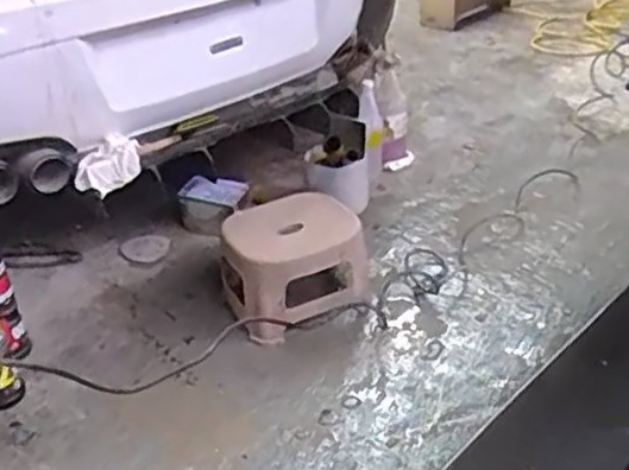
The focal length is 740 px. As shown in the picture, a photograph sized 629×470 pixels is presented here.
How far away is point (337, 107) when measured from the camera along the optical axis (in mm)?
1990

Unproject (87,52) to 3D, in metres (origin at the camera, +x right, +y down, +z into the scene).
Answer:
(-0.425, -0.336, 1.425)

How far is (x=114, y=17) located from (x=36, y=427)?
77.8 cm

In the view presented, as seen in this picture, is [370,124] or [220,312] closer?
[220,312]

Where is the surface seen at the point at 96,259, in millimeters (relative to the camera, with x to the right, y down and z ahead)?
(-525, 62, 1780)

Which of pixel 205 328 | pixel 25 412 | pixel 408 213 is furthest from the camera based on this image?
pixel 408 213

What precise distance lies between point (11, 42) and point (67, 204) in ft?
1.83

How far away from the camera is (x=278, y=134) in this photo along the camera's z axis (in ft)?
6.16

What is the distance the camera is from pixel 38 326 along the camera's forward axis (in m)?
1.58

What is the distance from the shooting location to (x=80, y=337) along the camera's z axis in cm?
153.4

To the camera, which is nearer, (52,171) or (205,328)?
(52,171)

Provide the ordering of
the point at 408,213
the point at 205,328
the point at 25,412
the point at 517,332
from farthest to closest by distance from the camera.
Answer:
the point at 408,213 → the point at 205,328 → the point at 517,332 → the point at 25,412

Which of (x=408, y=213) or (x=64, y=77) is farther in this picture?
(x=408, y=213)

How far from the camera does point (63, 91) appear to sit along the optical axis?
1422 millimetres

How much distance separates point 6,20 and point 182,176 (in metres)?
0.58

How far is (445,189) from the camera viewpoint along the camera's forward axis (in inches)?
81.12

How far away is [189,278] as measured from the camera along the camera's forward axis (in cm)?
179.4

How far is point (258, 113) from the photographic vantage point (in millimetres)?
1776

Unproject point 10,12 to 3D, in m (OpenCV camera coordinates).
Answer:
(-0.529, -0.382, 1.329)

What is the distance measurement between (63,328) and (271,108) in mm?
696

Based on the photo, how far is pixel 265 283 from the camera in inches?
56.92

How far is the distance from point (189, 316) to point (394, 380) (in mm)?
542

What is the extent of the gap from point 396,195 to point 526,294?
0.63 metres
